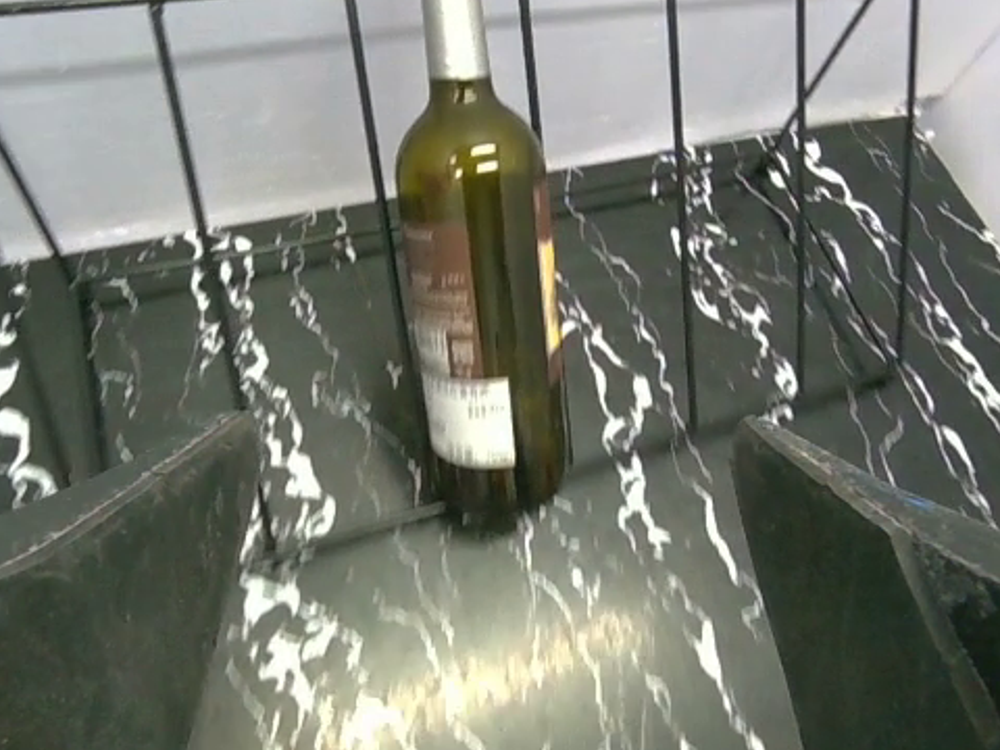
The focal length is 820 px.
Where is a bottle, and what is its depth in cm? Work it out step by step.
Pixel: (476, 232)
Edges: (402, 227), (548, 213)
Size in pixels = √((548 - 402)² + (227 - 213)²) = 147 px
True size ≈ 6.9 cm
Depth = focal length · true size / size in pixels = 820 · 6.9 / 147 = 38.5 cm
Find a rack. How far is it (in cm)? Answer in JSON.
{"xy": [65, 7], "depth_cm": 33.3}
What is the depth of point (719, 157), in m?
0.65
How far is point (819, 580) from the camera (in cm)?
11.8
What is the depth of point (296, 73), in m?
0.47
